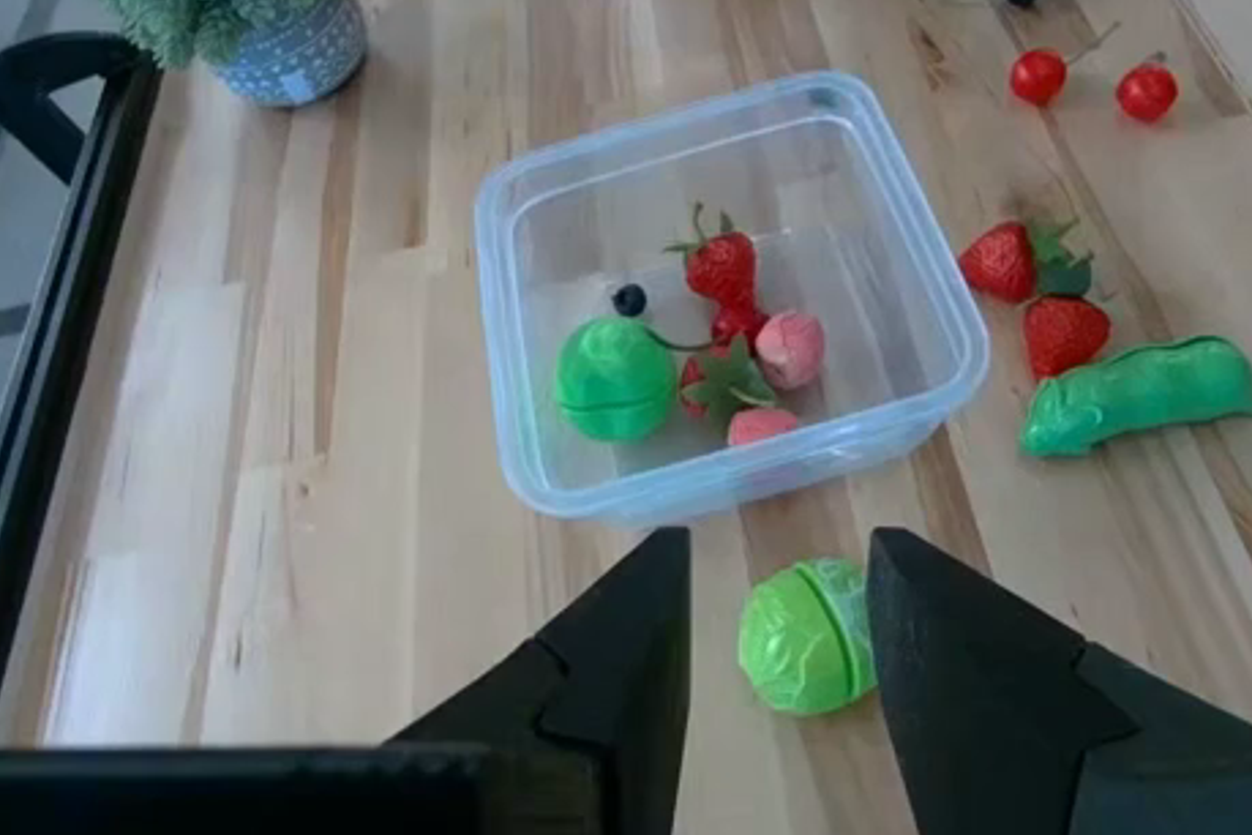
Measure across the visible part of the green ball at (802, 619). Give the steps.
Physical span ~ 4.9 cm
Edges: (796, 563), (813, 713)
Span in the image = sqrt((813 - 796)**2 + (713 - 563)**2) = 151 px
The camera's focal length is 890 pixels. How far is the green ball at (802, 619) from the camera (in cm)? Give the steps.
Depth = focal length * physical span / span in the image = 890 * 4.9 / 151 = 28.9 cm
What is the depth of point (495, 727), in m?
0.060
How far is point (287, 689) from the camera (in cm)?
35.0
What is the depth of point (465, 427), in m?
0.400
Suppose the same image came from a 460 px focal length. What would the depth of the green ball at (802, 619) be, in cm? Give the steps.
Depth = focal length * physical span / span in the image = 460 * 4.9 / 151 = 14.9 cm
